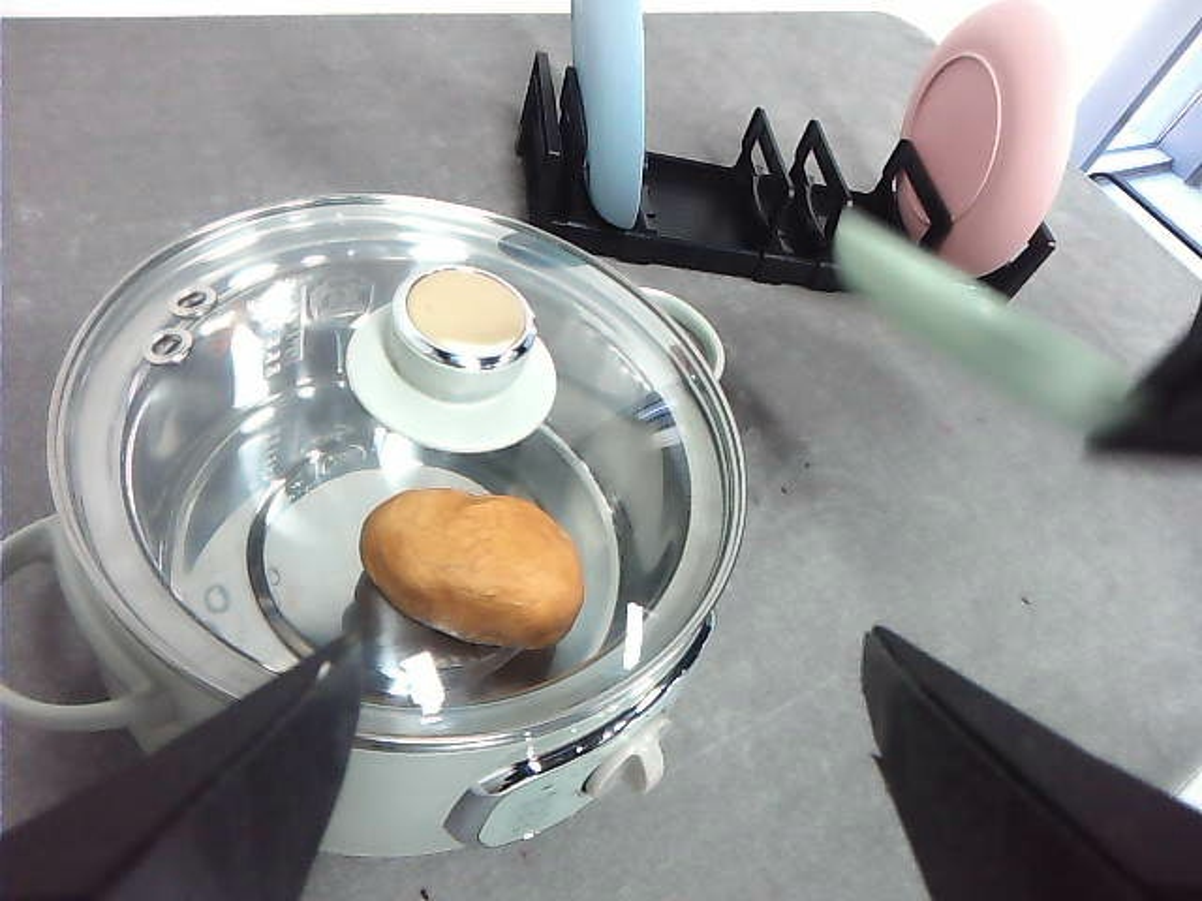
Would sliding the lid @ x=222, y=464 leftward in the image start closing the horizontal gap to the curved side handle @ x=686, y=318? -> no
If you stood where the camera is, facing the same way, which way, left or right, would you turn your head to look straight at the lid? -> left
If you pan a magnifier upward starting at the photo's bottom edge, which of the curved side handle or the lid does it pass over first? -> the lid
